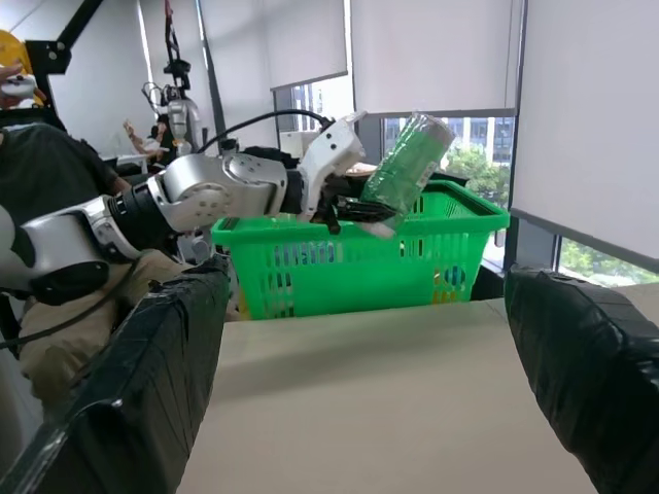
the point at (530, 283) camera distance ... 9cm
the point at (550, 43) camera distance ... 95cm
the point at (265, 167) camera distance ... 38cm
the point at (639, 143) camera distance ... 76cm
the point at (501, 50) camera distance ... 115cm
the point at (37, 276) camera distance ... 33cm
